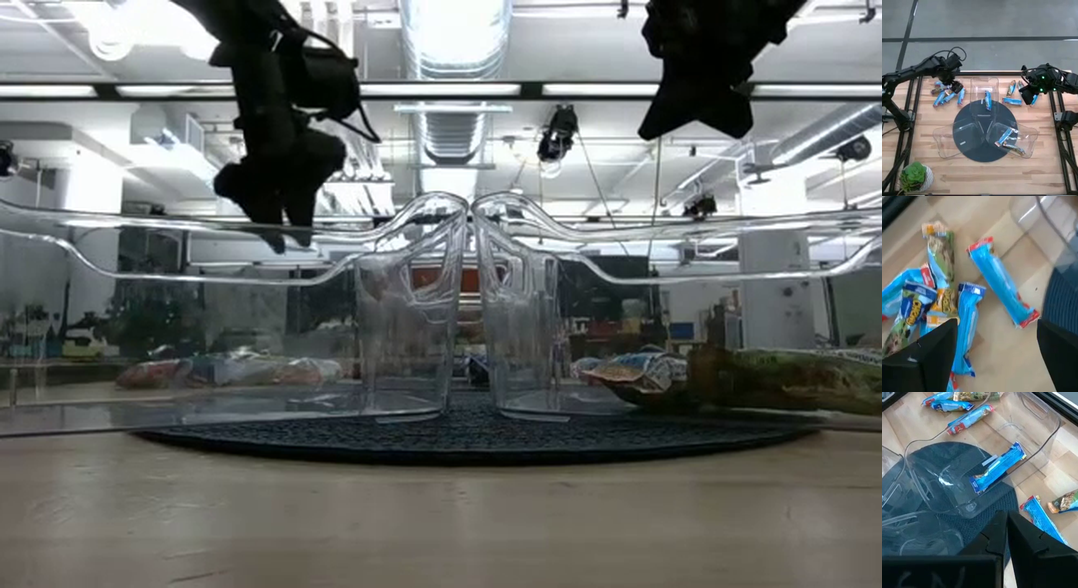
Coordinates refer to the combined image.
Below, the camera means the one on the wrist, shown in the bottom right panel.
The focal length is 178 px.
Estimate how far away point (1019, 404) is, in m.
0.442
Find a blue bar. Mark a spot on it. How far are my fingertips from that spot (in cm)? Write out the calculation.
Where the fingertips would meet: at (1009, 519), depth: about 10.9 cm
Blue bar: at (999, 473), depth: about 35.7 cm
Forward = object depth - fingertip depth = 35.7 - 10.9 = 24.8 cm
Right of the fingertips: about 0.3 cm
Down from the fingertips: about -5.0 cm
Distance = sqrt(forward^2 + right^2 + down^2) = sqrt(24.8^2 + 0.3^2 + (-5.0)^2) = 25.3 cm
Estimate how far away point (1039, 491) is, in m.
0.351
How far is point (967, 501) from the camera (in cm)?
37.8
